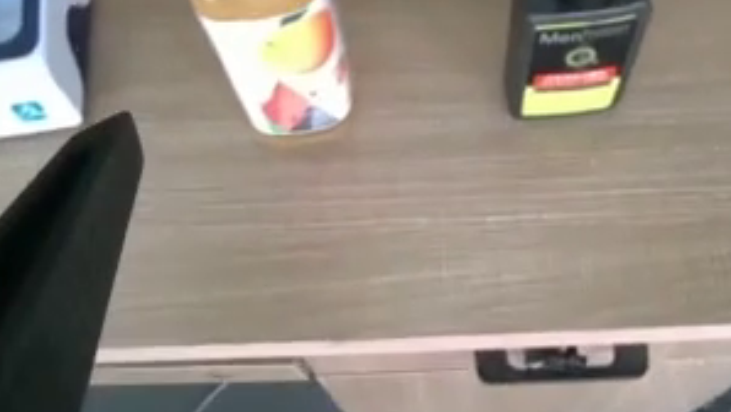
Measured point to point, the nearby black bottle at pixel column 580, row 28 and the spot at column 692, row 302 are 6.0 inches apart.
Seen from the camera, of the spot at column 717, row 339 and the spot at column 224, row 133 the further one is the spot at column 224, row 133.
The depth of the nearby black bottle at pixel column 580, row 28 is 14.2 inches.
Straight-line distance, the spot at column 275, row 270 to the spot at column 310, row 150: 2.9 inches.
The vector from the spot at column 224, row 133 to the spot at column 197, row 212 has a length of 2.0 inches.
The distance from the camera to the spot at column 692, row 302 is 15.7 inches.
